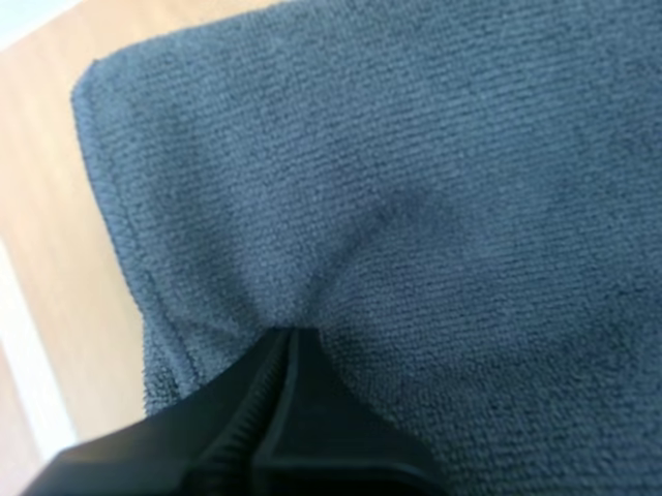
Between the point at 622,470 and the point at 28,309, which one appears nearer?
the point at 622,470

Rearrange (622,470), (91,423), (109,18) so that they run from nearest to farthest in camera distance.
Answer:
(622,470), (91,423), (109,18)

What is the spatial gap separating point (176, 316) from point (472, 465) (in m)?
0.087

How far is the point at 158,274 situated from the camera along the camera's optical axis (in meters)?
0.113

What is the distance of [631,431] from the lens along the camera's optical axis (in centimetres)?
9.6

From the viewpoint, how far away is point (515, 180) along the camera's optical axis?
111mm

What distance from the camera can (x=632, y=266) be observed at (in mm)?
106

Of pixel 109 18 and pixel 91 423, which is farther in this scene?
pixel 109 18

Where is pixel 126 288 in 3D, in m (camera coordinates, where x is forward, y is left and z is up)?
(0.126, 0.067, -0.014)

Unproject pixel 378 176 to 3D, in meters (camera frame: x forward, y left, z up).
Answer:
(0.111, -0.011, 0.019)

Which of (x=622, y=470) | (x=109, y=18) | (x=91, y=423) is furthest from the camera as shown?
(x=109, y=18)

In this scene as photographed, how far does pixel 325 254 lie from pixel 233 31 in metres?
0.069

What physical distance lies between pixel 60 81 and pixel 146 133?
0.061 meters

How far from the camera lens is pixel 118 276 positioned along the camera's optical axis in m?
0.127

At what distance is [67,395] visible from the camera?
0.122 meters

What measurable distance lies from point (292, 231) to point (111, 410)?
0.077 m

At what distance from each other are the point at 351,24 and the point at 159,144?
63 millimetres

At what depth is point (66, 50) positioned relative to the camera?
144mm

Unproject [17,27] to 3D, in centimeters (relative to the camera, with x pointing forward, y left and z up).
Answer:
(14.7, 11.8, 8.0)

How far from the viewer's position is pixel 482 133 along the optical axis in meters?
0.109

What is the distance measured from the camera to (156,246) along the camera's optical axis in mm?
113

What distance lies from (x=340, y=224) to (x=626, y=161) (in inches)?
3.14

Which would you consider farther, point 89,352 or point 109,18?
point 109,18
